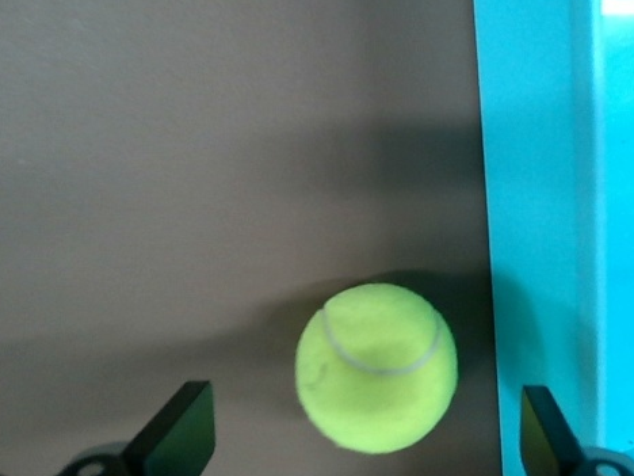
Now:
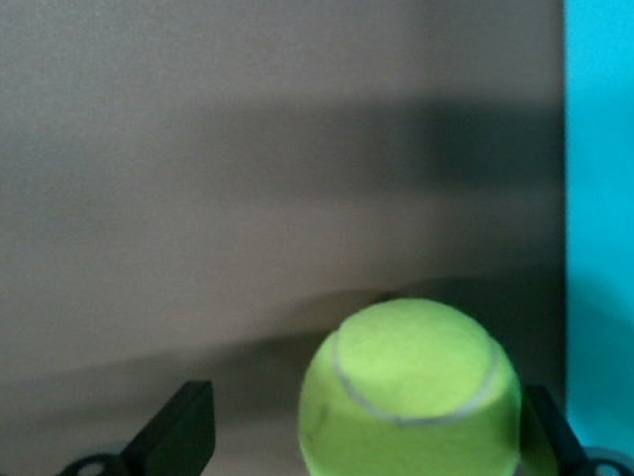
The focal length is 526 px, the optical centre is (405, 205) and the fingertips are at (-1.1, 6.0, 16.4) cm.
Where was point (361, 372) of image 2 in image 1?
[349, 339]
